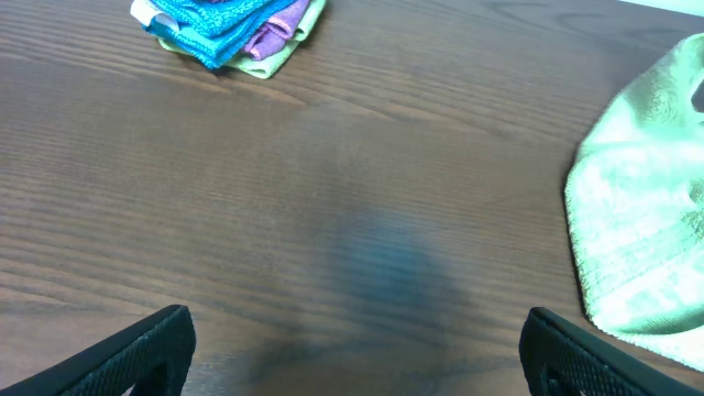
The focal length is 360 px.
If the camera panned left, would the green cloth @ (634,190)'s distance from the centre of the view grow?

Yes.

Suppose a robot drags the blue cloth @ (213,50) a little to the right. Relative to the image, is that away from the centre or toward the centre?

Toward the centre.

